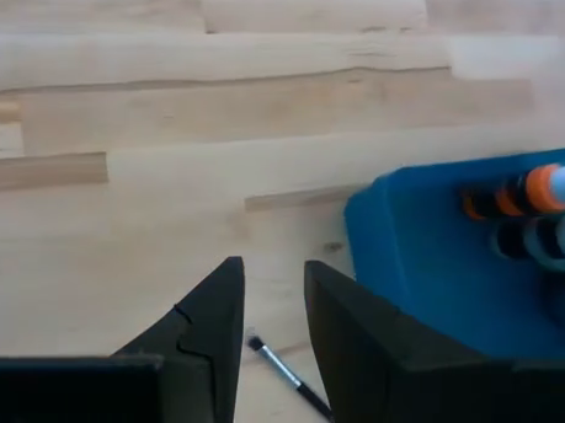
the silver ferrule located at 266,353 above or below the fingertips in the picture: below
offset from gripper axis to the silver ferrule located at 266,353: 10 mm to the right / 145 mm down
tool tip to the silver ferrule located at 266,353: 201 mm
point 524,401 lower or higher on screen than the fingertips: lower
